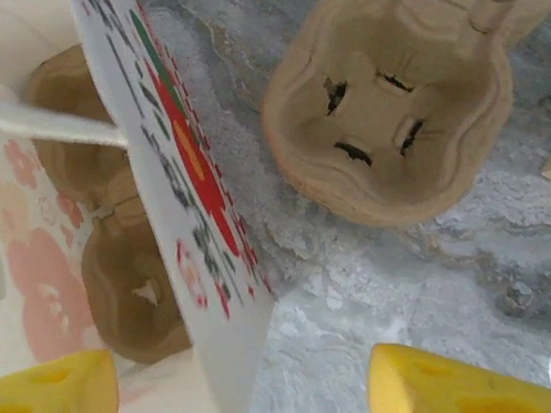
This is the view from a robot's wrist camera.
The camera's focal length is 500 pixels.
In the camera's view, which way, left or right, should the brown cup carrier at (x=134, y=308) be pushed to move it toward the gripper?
Right

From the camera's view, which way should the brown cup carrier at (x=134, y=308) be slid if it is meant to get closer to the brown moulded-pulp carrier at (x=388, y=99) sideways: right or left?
Right

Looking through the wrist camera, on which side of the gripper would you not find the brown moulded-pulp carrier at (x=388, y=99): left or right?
Left

